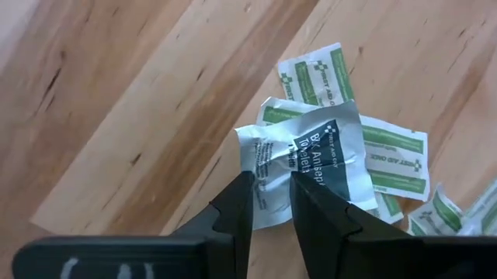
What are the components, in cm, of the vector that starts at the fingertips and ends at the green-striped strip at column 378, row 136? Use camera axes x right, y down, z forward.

5.0, -2.2, 0.7

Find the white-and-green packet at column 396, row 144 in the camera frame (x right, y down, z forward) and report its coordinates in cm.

6.9, 0.1, 11.8

